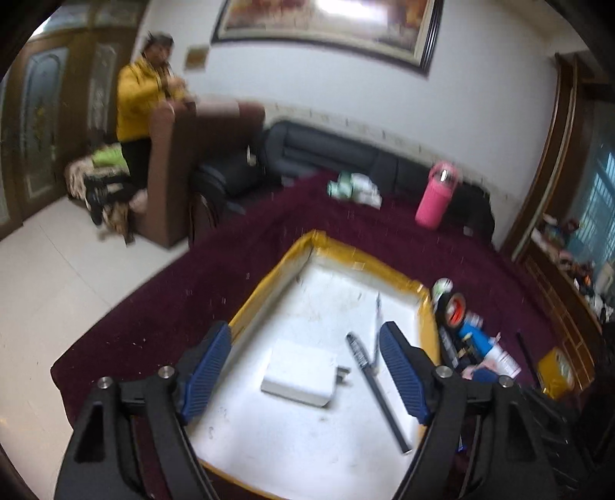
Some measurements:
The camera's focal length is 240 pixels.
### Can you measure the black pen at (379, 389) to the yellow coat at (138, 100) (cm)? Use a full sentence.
The distance from the black pen at (379, 389) to the yellow coat at (138, 100) is 147.4 centimetres.

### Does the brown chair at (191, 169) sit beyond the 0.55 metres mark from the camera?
yes

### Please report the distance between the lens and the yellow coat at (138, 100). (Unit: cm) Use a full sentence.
Seen from the camera, the yellow coat at (138, 100) lies at a depth of 79.4 centimetres.

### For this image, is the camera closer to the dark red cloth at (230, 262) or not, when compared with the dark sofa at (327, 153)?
yes

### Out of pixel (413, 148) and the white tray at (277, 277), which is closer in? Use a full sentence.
Of pixel (413, 148) and the white tray at (277, 277), nearest the camera position is the white tray at (277, 277).

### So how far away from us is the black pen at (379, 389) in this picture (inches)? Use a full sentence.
The black pen at (379, 389) appears at a camera distance of 7.7 inches.

